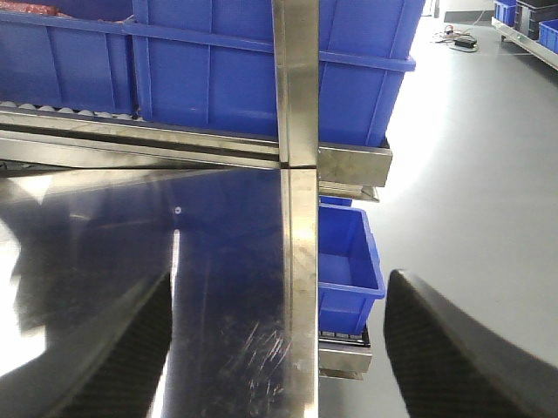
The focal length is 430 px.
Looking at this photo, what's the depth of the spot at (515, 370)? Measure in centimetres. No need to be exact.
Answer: 7 cm, roughly.
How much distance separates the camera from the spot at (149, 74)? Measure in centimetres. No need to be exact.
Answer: It's 73 cm away.
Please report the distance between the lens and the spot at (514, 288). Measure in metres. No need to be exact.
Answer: It's 1.59 m away.
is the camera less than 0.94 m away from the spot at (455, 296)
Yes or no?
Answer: No.
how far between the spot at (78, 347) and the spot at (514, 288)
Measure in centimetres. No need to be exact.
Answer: Somewhere around 179 cm.
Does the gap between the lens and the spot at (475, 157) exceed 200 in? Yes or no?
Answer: No.
